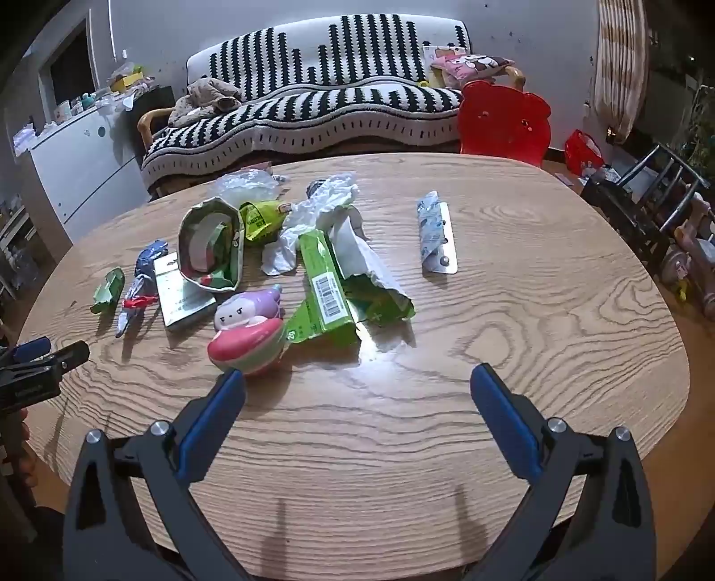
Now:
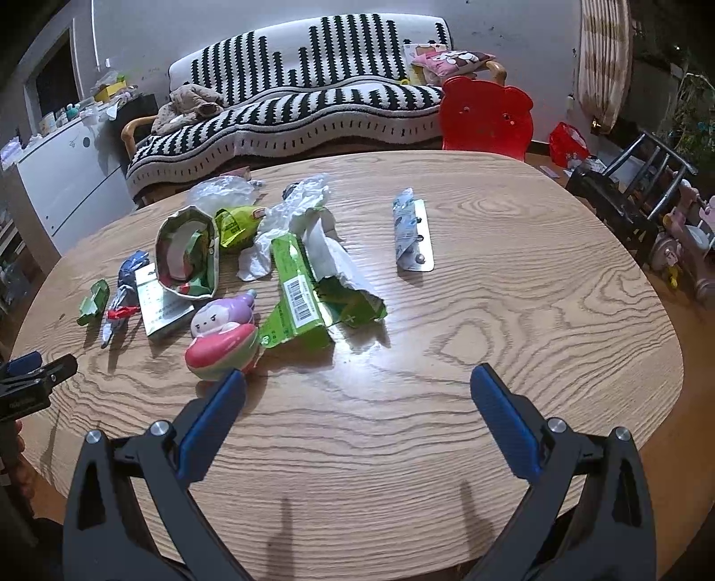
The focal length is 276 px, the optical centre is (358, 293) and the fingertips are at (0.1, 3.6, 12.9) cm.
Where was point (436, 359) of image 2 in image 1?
[460, 360]
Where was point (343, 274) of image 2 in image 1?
[373, 273]
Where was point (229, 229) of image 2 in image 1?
[254, 223]
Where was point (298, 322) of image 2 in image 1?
[327, 318]
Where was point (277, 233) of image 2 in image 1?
[303, 229]
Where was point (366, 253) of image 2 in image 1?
[392, 253]
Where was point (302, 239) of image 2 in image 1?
[329, 236]
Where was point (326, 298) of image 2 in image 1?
[352, 295]
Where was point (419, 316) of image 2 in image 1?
[443, 317]
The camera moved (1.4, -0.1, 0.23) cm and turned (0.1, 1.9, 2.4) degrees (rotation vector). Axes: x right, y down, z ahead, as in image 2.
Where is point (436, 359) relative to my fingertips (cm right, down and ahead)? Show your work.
Same point in image 1: (460, 360)
Lens distortion: too large to triangulate
Estimated depth ≈ 18.6 cm
Right of the camera ≈ 5.5 cm
Down from the camera ≈ 4.7 cm
Offset = (right, down, depth) - fingertips = (5.5, 4.7, 18.6) - (0.1, 3.6, 12.9) = (5.4, 1.1, 5.7) cm
Between the fingers? no
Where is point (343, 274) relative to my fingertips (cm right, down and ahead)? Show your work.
Same point in image 1: (373, 273)
Lens distortion: small
With the camera's turn undone = (373, 273) rotated by (-0.1, -1.9, -2.4) degrees = (363, 273)
Parallax in x = 363 - 343 = 20 px
Pixels from centre = 363 - 358 = 5 px
Depth = (focal length × move right - pixels from centre × move ahead) / parallax = (276 × 1.4 - 5 × 0.23) / 20 = (386.4 - 1.15) / 20 = 385.25 / 20 = 19.3 cm
Right of the camera = (x - centre x) × depth / focal length = (343 - 358) × 19.3 / 276 = -1.0 cm
Down from the camera = (y - centre y) × depth / focal length = (274 - 293) × 19.3 / 276 = -1.3 cm
Offset = (right, down, depth) - fingertips = (-1.0, -1.3, 19.3) - (0.1, 3.6, 12.9) = (-1.1, -4.9, 6.4) cm
Between the fingers? no
